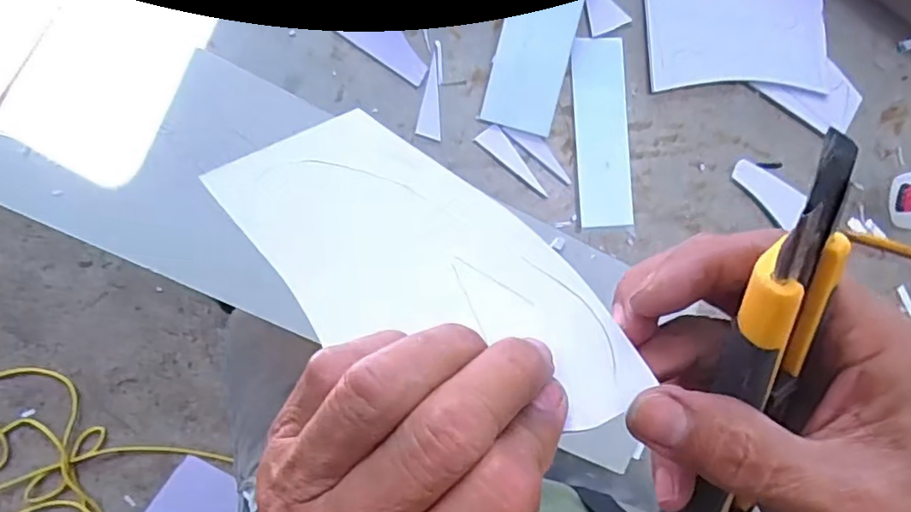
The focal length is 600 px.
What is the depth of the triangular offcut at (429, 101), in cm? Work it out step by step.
Opposite edges: (435, 50), (435, 141)
Real size ≈ 6.1 cm
Size in pixels = 141 − 50 = 91 px
Depth = focal length × real size / size in pixels = 600 × 6.1 / 91 = 40.2 cm
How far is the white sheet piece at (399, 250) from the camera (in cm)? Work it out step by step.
Opposite edges: (240, 158), (619, 415)
Real size ≈ 15.5 cm
Size in pixels = √((619 − 240)² + (415 − 158)²) = 458 px
Depth = focal length × real size / size in pixels = 600 × 15.5 / 458 = 20.3 cm
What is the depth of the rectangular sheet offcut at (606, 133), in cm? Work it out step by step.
Opposite edges: (595, 38), (607, 227)
Real size ≈ 13.3 cm
Size in pixels = √((607 − 595)² + (227 − 38)²) = 189 px
Depth = focal length × real size / size in pixels = 600 × 13.3 / 189 = 42.2 cm
